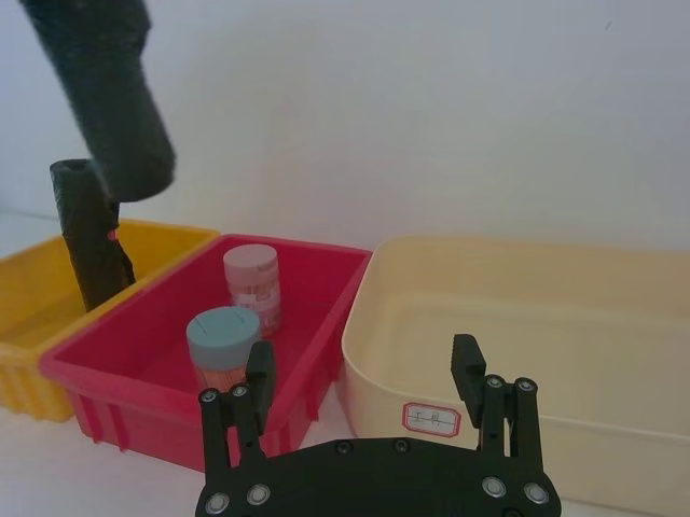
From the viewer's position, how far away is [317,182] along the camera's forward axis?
508mm

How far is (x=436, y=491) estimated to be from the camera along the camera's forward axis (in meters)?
0.101

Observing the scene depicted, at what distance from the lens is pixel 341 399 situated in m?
0.340

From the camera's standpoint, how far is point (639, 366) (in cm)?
37.6

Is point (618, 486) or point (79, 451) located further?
point (79, 451)

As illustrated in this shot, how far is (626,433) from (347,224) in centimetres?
36.0

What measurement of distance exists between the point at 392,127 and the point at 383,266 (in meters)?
0.151

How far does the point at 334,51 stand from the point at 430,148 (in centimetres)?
14.2

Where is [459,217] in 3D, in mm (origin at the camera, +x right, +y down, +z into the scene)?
(127, -47, 479)

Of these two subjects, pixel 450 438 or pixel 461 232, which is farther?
pixel 461 232

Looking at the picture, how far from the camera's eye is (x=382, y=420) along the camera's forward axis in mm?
259

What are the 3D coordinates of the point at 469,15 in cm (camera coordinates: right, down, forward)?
(11.5, -22.8, 39.4)

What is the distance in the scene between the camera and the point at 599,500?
0.252m

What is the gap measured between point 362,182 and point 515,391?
0.374m

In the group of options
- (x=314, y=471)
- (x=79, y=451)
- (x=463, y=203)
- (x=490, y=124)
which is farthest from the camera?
(x=463, y=203)

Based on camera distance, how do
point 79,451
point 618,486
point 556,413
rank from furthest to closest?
point 556,413 → point 79,451 → point 618,486

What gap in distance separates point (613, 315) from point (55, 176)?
0.556 m

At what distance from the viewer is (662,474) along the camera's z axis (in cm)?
23.0

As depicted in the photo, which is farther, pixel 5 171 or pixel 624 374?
pixel 5 171

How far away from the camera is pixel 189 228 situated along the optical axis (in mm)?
490

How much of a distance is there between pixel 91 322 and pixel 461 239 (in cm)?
34.8

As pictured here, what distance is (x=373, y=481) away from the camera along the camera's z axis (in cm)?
10.4

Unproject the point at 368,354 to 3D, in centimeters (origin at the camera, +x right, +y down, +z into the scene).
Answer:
(1.9, 8.6, 38.1)
